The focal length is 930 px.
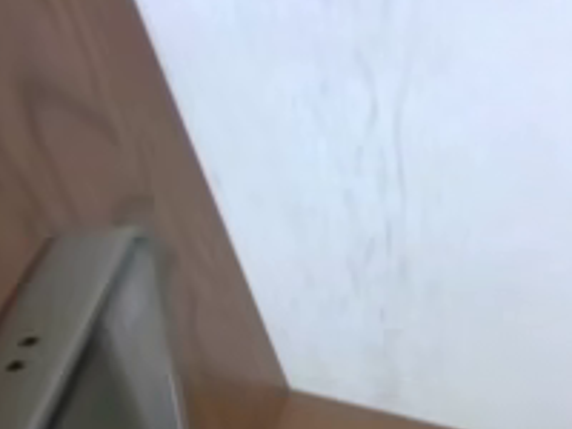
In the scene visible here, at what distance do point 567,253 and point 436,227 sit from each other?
0.097 meters

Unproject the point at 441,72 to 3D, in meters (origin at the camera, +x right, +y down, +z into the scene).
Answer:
(0.090, -0.081, 0.546)

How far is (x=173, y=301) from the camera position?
0.724 meters

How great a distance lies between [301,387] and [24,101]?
0.679 metres

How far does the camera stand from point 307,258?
807mm

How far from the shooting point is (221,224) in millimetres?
795

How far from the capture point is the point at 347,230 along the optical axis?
745 mm

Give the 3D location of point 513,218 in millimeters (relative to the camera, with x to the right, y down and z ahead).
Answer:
(160, 4, 655)

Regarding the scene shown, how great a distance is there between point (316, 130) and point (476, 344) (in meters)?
0.314

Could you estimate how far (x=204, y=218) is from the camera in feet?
2.478

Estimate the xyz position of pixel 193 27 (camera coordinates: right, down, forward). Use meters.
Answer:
(-0.057, -0.114, 0.585)

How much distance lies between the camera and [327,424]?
1069mm

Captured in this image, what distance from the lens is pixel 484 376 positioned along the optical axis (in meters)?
0.902

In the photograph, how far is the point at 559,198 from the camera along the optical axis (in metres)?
0.618

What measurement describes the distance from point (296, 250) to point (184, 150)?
15.8cm

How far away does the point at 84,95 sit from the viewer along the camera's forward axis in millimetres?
541
